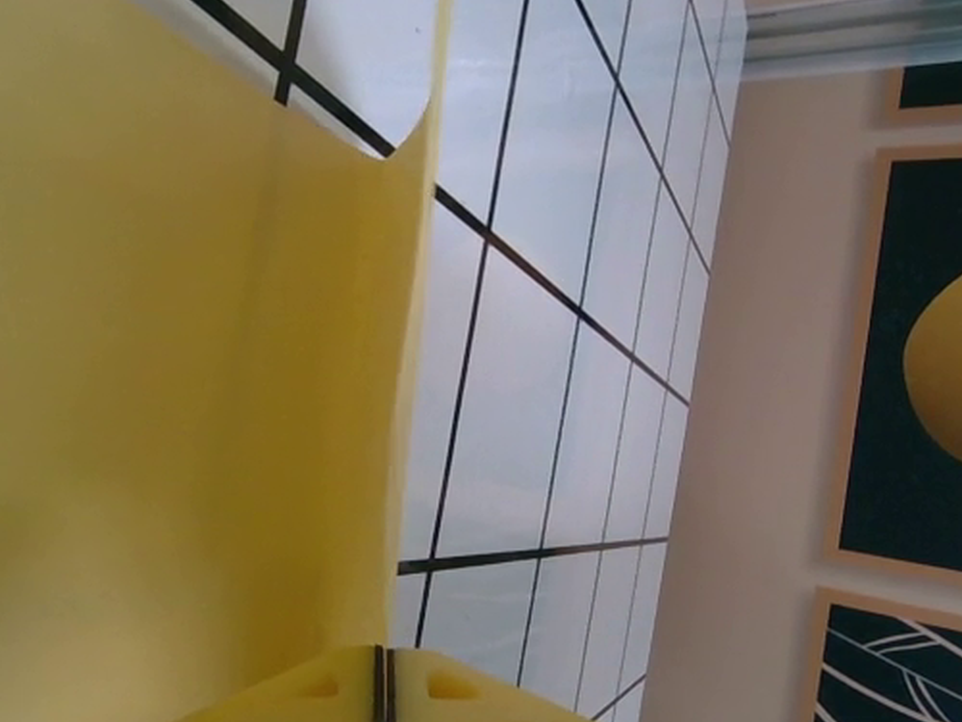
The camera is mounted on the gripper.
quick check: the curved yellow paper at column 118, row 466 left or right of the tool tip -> Left
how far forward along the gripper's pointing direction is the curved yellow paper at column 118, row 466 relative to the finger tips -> 1.4 in
